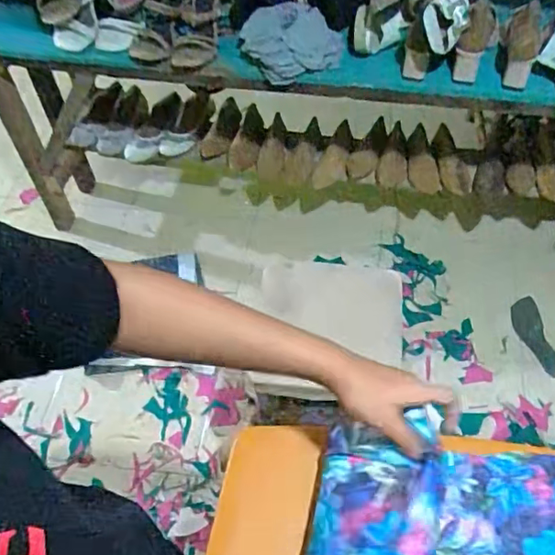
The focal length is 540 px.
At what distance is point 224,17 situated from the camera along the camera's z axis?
47.12 inches

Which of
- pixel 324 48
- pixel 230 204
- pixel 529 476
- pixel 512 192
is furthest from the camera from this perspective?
pixel 230 204

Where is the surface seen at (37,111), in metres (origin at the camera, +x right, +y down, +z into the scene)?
(-0.594, -0.410, 1.451)

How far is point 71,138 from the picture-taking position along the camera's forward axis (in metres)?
1.57

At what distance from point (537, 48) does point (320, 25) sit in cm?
44.2

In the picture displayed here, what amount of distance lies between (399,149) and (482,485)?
3.824 ft

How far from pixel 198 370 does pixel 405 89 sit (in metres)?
0.84

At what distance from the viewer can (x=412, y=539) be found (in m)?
0.41

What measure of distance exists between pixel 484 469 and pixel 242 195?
1.41 metres

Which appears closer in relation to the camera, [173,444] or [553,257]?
[173,444]

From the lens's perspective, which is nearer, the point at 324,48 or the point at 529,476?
the point at 529,476

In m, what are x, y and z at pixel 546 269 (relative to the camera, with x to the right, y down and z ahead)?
(0.833, -0.026, 1.624)

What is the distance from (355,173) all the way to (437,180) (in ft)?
0.78

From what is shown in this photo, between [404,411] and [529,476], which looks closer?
[404,411]

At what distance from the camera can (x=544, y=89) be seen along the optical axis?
1043 mm

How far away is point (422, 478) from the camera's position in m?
0.44

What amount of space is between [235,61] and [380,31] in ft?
0.97

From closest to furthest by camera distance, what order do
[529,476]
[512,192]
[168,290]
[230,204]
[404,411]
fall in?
[168,290], [404,411], [529,476], [512,192], [230,204]

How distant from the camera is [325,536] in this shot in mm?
468

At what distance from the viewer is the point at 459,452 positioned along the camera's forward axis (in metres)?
0.55

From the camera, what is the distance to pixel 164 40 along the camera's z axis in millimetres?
1165

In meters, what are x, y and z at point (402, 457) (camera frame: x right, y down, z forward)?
(0.113, 0.163, 0.476)

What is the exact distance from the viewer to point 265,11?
1.11 meters
